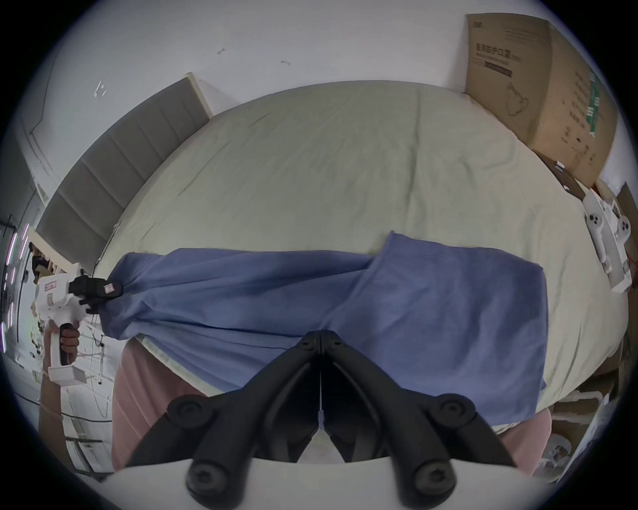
**Question:** please estimate depth for the surface at (292, 187)
Give it in mm. No need to be exact.
**Answer:** 262 millimetres

**Question:** please estimate depth for the surface at (182, 270)
Give it in mm. No need to be exact.
**Answer:** 219 millimetres

**Question:** please estimate depth for the surface at (331, 117)
Give it in mm. No need to be exact.
**Answer:** 385 millimetres

**Question:** please estimate depth for the surface at (180, 231)
Give it in mm. No need to be exact.
**Answer:** 275 millimetres

**Question:** please estimate depth for the surface at (158, 218)
Give it in mm. No need to be exact.
**Answer:** 330 millimetres

**Question:** please estimate depth for the surface at (346, 156)
Give it in mm. No need to be exact.
**Answer:** 279 millimetres

**Question:** Along the viewing direction, how far away is the surface at (299, 419), in mm? No need to be exact.
**Answer:** 64 millimetres

